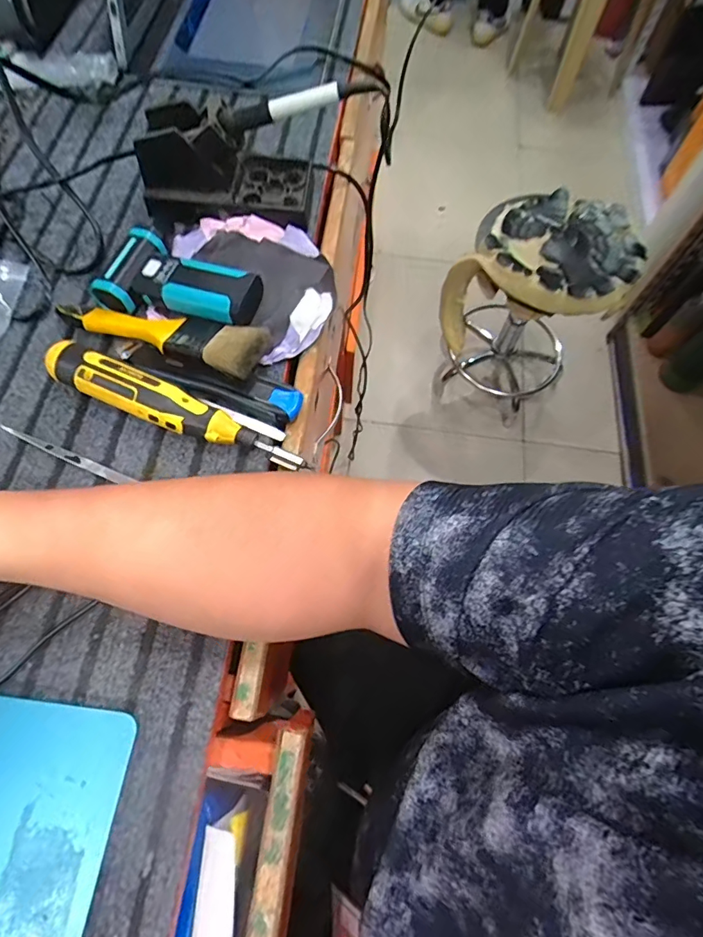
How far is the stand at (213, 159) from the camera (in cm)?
46.2
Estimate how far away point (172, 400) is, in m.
0.36
